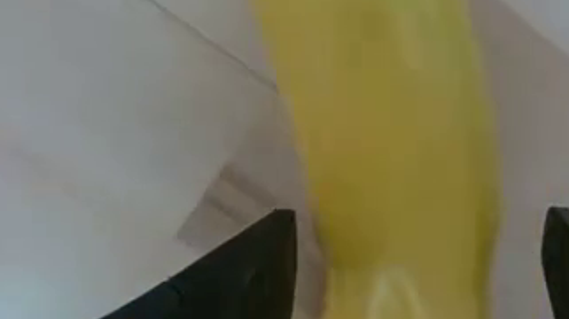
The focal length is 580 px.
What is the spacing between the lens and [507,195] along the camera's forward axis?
0.126 m

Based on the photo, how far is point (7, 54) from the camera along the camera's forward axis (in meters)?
0.128

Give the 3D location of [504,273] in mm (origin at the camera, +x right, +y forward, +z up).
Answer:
(53, 134, -28)

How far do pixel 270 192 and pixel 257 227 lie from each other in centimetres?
3.6

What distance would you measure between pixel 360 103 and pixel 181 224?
5.4 centimetres

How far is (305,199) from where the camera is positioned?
0.132m

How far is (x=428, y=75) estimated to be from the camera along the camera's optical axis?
0.106m

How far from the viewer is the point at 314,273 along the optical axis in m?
0.136

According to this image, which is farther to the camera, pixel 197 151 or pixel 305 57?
pixel 197 151

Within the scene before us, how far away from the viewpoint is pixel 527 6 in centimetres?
11.1

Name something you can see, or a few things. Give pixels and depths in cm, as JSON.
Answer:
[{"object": "small banana", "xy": [371, 80], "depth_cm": 10.7}]

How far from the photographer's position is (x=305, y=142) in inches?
4.67

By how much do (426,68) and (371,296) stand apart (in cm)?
5.0

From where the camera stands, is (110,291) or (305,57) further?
(110,291)

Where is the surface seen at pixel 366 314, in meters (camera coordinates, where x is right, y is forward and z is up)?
(0.018, 0.125, -0.033)

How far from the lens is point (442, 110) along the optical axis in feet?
0.357

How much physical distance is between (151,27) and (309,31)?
0.115 feet
